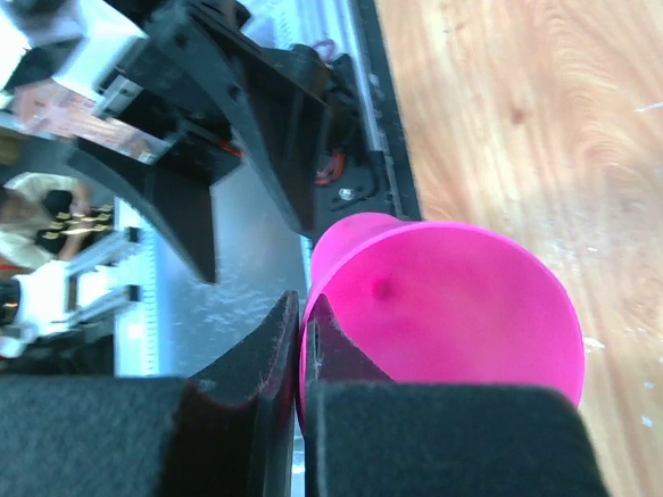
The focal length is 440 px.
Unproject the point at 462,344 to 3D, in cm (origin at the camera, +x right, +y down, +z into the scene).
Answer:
(4.9, 3.6, 16.7)

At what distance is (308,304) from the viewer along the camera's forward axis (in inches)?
5.02

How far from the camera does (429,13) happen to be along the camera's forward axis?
1.660 ft

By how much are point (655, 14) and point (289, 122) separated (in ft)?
1.119

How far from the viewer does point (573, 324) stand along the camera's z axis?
12.6 cm

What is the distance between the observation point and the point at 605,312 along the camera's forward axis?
0.355 meters

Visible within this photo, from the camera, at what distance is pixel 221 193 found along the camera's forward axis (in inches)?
26.81

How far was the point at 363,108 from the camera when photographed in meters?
0.532

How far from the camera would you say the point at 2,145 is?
12.573 feet

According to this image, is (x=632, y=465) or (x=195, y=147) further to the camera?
(x=632, y=465)

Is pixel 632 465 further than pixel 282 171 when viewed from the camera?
Yes

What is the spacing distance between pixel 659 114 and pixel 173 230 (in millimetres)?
384

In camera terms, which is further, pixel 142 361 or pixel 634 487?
pixel 142 361

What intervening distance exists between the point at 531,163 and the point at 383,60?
23.6 centimetres

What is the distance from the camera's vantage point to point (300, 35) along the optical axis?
63.3cm

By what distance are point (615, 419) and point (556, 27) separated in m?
0.347

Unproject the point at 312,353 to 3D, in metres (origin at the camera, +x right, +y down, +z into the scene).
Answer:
(-0.004, 0.022, 0.093)

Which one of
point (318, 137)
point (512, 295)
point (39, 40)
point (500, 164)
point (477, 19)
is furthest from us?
point (477, 19)

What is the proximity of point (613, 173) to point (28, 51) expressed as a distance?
1.346ft

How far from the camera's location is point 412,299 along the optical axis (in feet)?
0.599

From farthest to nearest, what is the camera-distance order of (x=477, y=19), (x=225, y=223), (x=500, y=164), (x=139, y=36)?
(x=225, y=223) → (x=477, y=19) → (x=500, y=164) → (x=139, y=36)

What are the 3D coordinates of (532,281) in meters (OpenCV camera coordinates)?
(0.061, 0.010, 0.136)

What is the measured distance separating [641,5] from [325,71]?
27.8 centimetres
